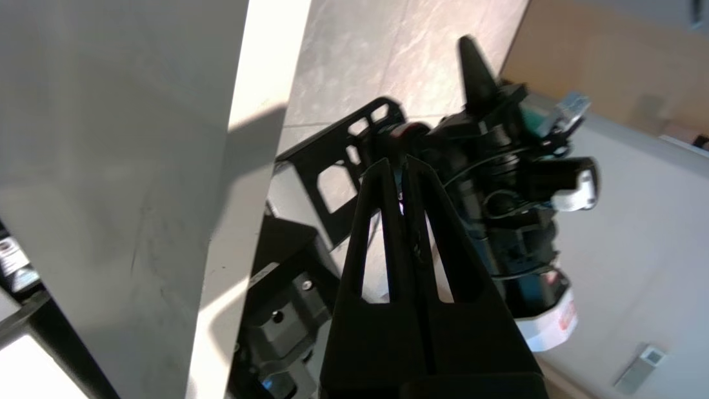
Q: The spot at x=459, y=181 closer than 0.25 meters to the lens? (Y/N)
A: N
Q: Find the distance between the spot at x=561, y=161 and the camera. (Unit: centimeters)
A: Looks like 43 centimeters.
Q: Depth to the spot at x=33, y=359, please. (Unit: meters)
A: The depth is 0.39 meters.
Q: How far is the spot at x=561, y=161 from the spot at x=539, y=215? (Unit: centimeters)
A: They're about 8 centimeters apart.
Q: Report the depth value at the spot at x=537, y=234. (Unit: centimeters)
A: That's 50 centimeters.
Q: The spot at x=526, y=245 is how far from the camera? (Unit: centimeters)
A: 51 centimeters, roughly.
